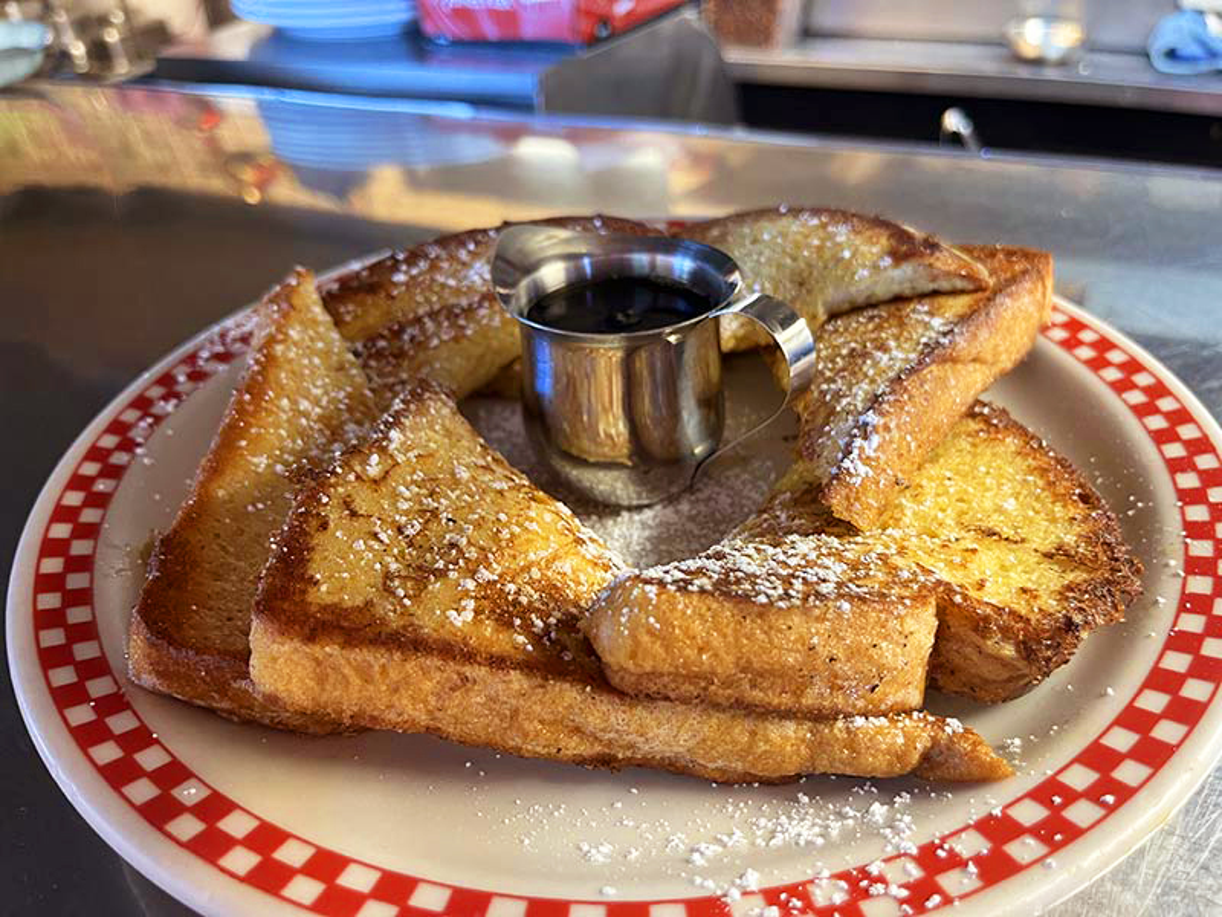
Which is the closer of the two, the stack of french toast seen at (579, 636) or the metal syrup pitcher seen at (633, 375)? -> stack of french toast
What's the actual width across the metal syrup pitcher seen at (633, 375) (mm)? Just the number. -> 68
The pitcher handle seen at (790, 350) — depth (mm)? Just the number. -> 320
What's the span of the french toast slice seen at (501, 627) along its longest direction (mm)? Just the number. -> 138
